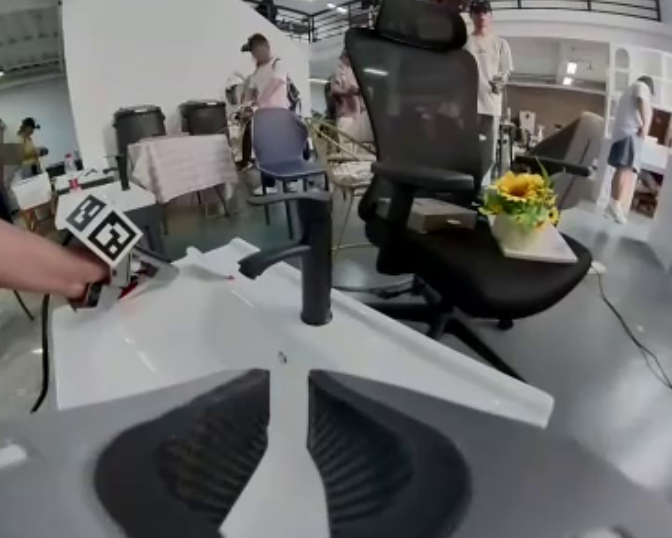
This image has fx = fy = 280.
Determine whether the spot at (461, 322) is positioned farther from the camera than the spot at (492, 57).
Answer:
no
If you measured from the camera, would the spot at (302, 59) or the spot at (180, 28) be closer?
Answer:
the spot at (180, 28)
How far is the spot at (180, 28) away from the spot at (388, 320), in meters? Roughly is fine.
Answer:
4.4 m
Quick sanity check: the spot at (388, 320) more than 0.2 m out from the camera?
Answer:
yes
